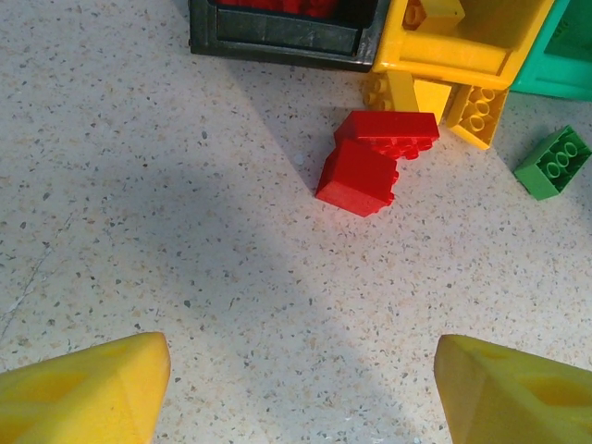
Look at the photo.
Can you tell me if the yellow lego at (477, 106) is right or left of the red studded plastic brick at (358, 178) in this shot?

right

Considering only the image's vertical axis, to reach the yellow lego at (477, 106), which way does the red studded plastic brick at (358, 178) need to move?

up

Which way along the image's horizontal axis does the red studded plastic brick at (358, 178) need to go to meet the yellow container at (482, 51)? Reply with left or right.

right

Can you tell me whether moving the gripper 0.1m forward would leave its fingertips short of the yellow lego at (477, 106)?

yep

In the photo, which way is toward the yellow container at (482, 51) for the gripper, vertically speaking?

up

